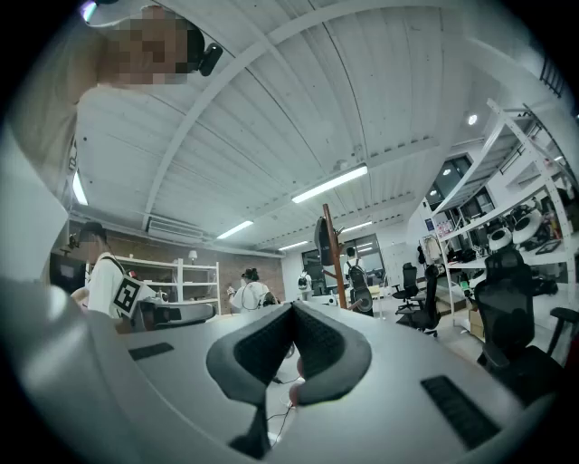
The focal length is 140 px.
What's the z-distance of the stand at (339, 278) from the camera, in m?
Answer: roughly 0.641m
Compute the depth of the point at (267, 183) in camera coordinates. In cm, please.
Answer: roughly 219.2cm
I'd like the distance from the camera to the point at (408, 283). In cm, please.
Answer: roughly 266.6cm
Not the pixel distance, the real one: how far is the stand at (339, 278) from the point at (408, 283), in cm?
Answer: roughly 343.6cm
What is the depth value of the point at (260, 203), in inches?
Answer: roughly 106.4in
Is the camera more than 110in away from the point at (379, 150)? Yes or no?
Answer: no
